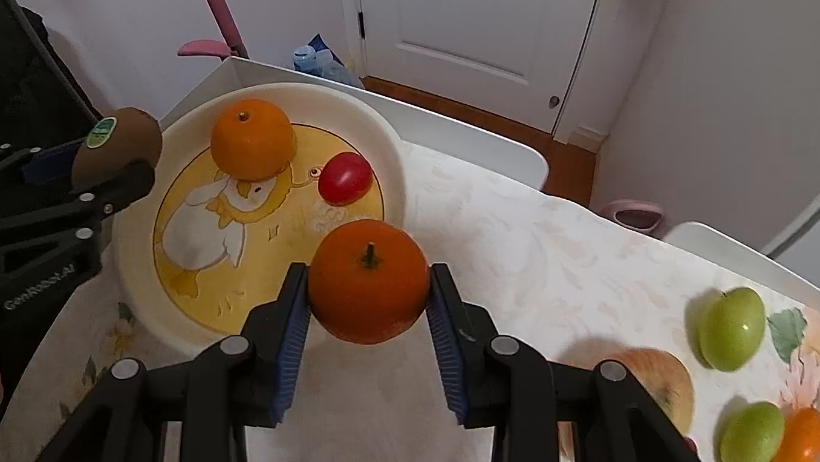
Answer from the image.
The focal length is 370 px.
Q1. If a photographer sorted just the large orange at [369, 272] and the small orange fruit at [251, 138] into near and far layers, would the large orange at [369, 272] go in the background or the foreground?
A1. the foreground

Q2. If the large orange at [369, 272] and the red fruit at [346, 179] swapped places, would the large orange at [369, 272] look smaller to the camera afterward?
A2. yes

